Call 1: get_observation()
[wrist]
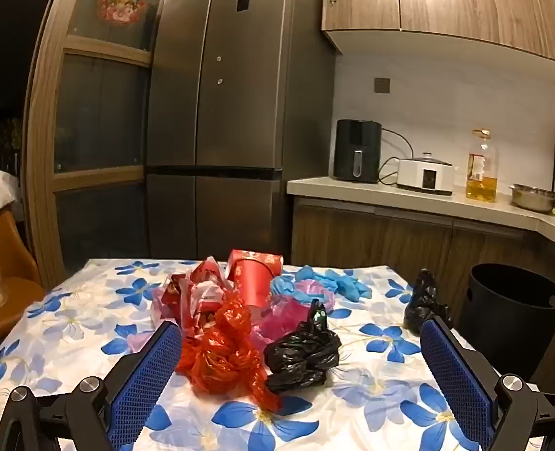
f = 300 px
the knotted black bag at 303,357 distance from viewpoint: 10 inches.
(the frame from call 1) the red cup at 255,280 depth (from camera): 16 inches.
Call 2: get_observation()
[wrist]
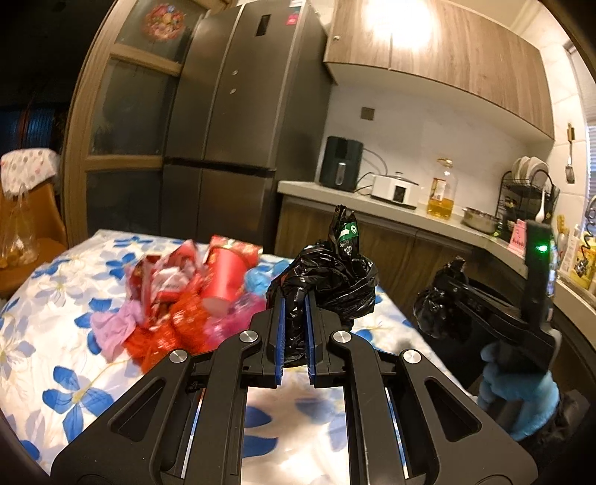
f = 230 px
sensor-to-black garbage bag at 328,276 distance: 5 inches.
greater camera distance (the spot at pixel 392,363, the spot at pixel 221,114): The spot at pixel 221,114.
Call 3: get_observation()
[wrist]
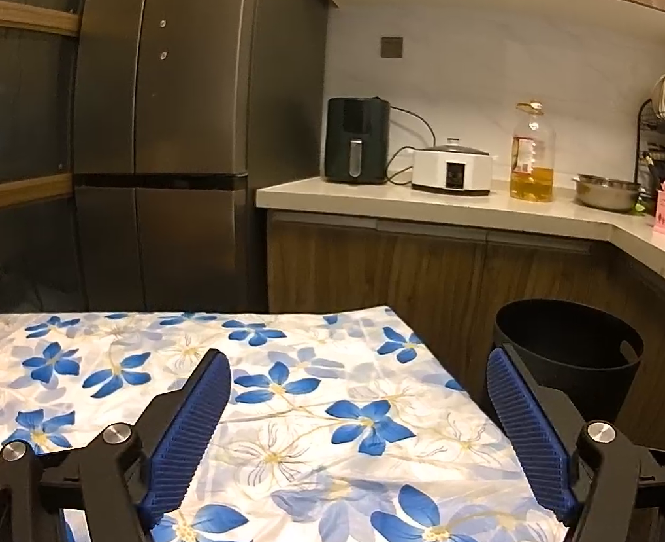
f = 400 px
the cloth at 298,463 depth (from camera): 13 inches.
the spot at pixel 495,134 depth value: 54 inches.
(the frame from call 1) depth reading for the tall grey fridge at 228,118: 42 inches.
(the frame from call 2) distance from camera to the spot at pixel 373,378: 2 inches.
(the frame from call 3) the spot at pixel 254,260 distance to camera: 45 inches.
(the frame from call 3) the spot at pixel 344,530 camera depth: 11 inches.
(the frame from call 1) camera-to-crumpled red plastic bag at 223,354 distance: 11 inches.
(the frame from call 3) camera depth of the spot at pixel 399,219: 40 inches.
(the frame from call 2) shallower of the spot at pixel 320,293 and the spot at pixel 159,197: The spot at pixel 320,293.
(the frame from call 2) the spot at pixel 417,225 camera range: 33 inches.
